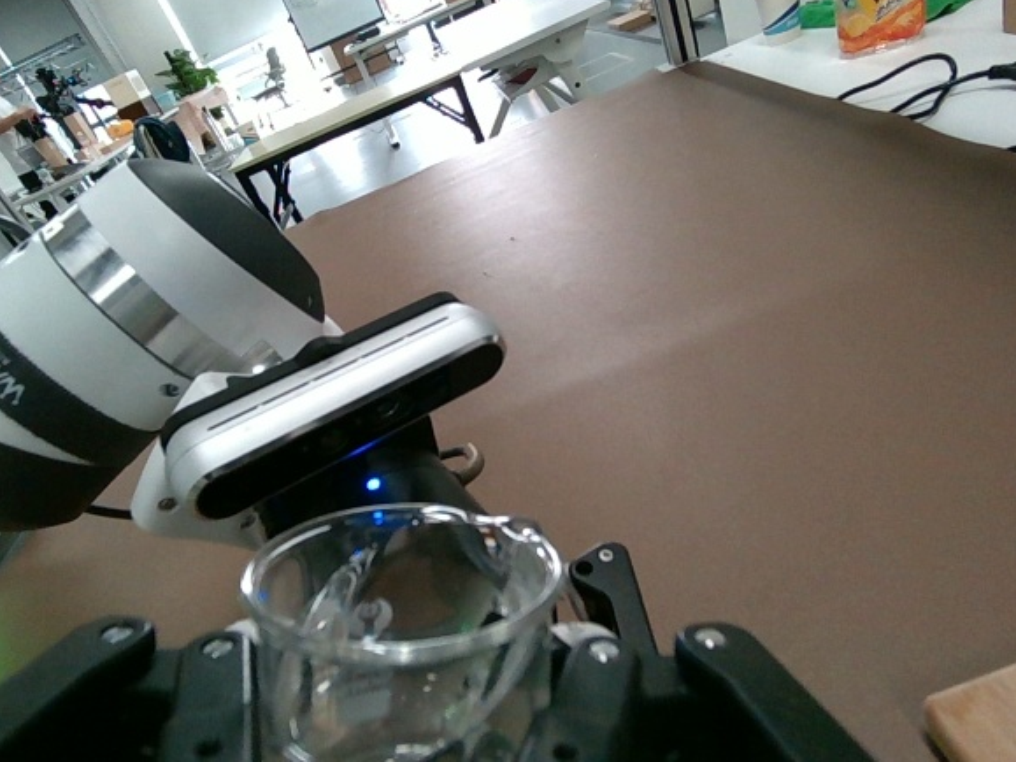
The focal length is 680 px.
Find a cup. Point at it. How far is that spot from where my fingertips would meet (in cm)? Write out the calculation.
Where the fingertips would meet: at (433, 591), depth ≈ 16.4 cm
Cup: at (400, 617), depth ≈ 15.2 cm
Forward = object depth - fingertip depth = 15.2 - 16.4 = -1.2 cm
Right of the fingertips ≈ -0.7 cm
Down from the fingertips ≈ 0.1 cm
Total distance = √(forward² + right² + down²) = √((-1.2)² + (-0.7)² + 0.1²) = 1.4 cm
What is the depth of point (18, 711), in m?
0.095
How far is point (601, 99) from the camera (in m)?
1.141
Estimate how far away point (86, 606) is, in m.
0.506
